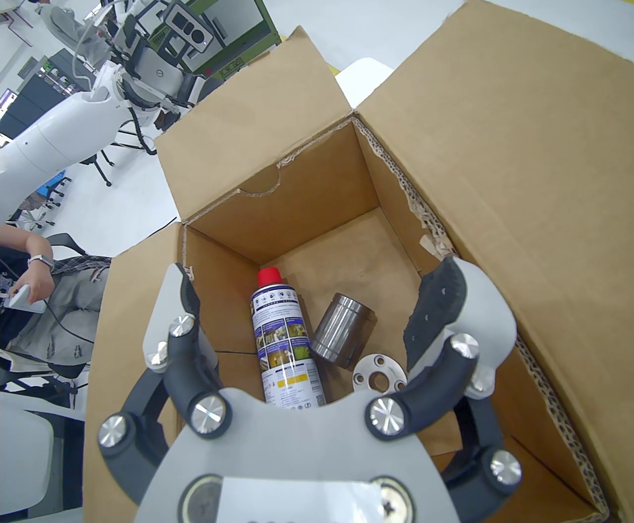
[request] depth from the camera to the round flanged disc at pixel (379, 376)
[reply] 25.3 centimeters
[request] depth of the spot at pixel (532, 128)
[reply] 11.7 centimeters
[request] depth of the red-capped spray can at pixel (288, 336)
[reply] 26.7 centimeters
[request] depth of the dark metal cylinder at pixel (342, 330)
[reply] 25.8 centimeters
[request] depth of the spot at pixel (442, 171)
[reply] 14.7 centimeters
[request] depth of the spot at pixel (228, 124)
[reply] 26.4 centimeters
